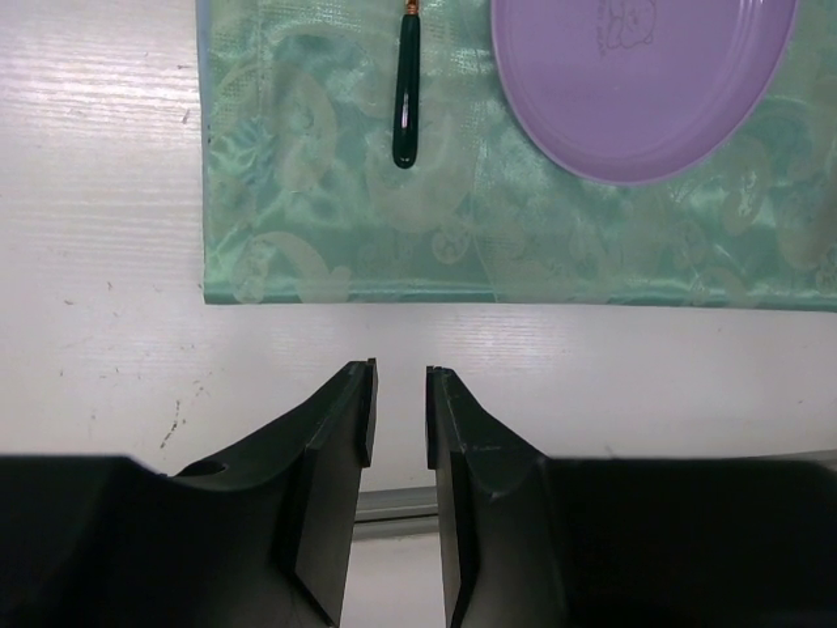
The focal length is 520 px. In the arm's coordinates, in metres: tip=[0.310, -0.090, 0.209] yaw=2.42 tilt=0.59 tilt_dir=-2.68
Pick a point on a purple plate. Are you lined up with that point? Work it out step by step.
Purple plate: at (625, 90)
Spot straight below the gripper: (337, 245)
Error right in the image: about 0.187 m
Error up in the image: about 0.094 m
Image right, in the arm's axes = (cos(yaw), sin(yaw)) = (cos(2.42), sin(2.42)) = (-0.751, 0.661)
Image up, in the arm's axes = (-sin(yaw), cos(yaw)) = (-0.661, -0.751)
Move = error right * image right + error up * image up = 0.187 * (-0.751, 0.661) + 0.094 * (-0.661, -0.751) = (-0.203, 0.053) m
Goal = tip + move = (0.310, -0.090) + (-0.203, 0.053) = (0.107, -0.037) m
Length of the move = sqrt((-0.203)^2 + 0.053^2) = 0.210 m
Lined up (within 0.02 m)? 0.210 >= 0.02, so no
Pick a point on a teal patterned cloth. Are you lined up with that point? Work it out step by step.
Teal patterned cloth: at (311, 216)
Spot straight below the gripper: (337, 245)
Error right in the image: about -0.015 m
Error up in the image: about 0.019 m
Image right, in the arm's axes = (cos(yaw), sin(yaw)) = (cos(2.42), sin(2.42)) = (-0.751, 0.661)
Image up, in the arm's axes = (-sin(yaw), cos(yaw)) = (-0.661, -0.751)
Move = error right * image right + error up * image up = -0.015 * (-0.751, 0.661) + 0.019 * (-0.661, -0.751) = (-0.001, -0.024) m
Goal = tip + move = (0.310, -0.090) + (-0.001, -0.024) = (0.309, -0.114) m
Length of the move = sqrt((-0.001)^2 + (-0.024)^2) = 0.024 m
Lined up (within 0.02 m)? 0.024 >= 0.02, so no
